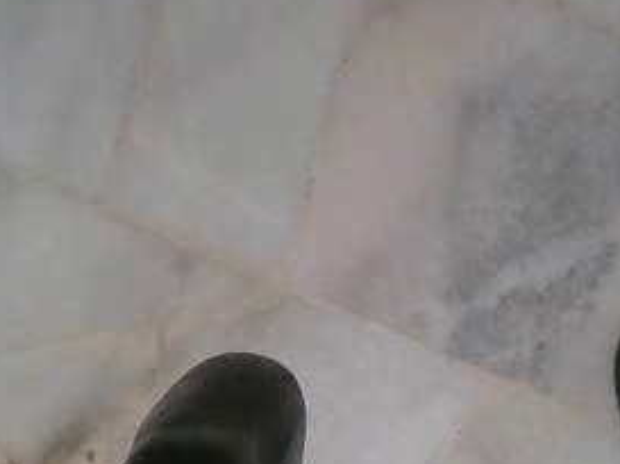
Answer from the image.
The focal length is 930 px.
How much distance separates the camera from the spot at pixel (371, 358)?
A: 632mm
B: 342mm
C: 100mm
D: 185mm
A
What's the z-distance of the spot at pixel (450, 392) from the camera?
A: 358mm
B: 207mm
C: 120mm
D: 618mm
D
How far from the spot at pixel (546, 71) is the spot at pixel (371, 358)?
A: 148mm
B: 346mm
C: 529mm
D: 226mm
D
Guess how far the spot at pixel (387, 317) is from the lens.
A: 631mm
B: 401mm
C: 163mm
D: 256mm
A
The spot at pixel (546, 71) — depth?
A: 613mm
B: 1082mm
C: 348mm
D: 197mm
A
